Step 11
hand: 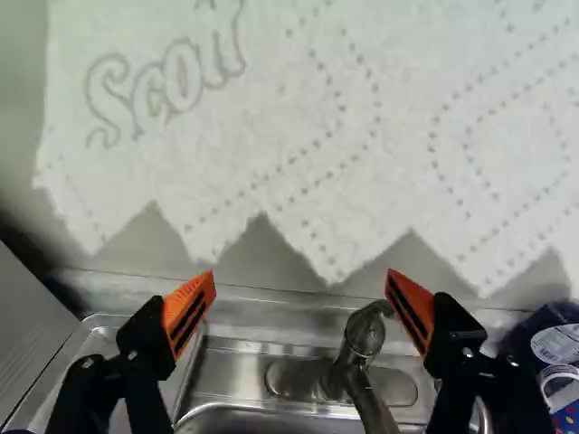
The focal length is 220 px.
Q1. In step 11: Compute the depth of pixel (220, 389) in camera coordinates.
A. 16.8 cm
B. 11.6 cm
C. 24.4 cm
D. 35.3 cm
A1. D. 35.3 cm

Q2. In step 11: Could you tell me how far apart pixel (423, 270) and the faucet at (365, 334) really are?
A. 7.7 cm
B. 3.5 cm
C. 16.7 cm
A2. C. 16.7 cm

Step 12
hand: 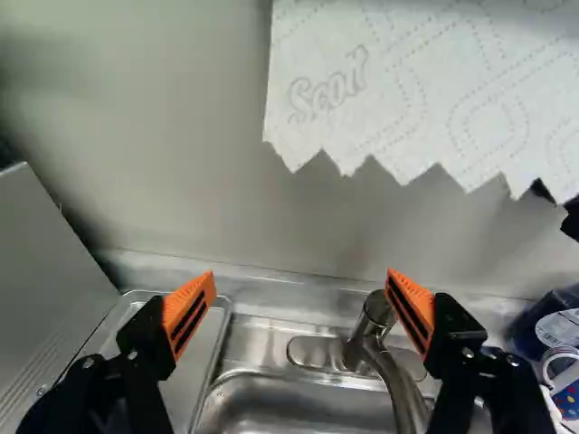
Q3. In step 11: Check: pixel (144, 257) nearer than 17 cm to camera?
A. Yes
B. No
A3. B. No

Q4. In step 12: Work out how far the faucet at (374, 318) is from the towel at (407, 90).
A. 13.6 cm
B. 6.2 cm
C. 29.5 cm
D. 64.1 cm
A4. C. 29.5 cm

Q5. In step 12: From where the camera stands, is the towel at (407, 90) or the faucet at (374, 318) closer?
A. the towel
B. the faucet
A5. A. the towel

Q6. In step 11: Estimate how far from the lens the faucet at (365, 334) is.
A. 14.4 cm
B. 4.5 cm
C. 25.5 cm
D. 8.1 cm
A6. C. 25.5 cm

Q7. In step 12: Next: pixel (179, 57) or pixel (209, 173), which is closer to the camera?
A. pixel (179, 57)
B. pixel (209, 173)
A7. A. pixel (179, 57)

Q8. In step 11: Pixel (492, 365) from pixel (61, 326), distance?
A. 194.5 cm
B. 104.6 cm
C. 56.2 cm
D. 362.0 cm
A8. C. 56.2 cm

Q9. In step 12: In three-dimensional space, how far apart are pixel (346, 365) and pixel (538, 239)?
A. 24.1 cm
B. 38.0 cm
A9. B. 38.0 cm

